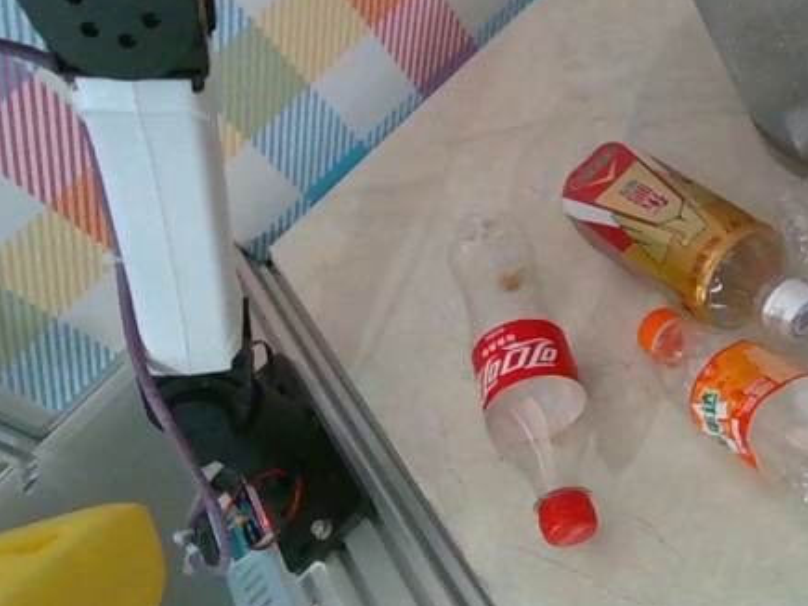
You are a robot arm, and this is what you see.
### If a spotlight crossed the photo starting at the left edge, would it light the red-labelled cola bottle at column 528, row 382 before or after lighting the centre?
after

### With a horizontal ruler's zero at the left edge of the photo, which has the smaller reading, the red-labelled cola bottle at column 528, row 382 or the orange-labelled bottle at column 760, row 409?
the red-labelled cola bottle

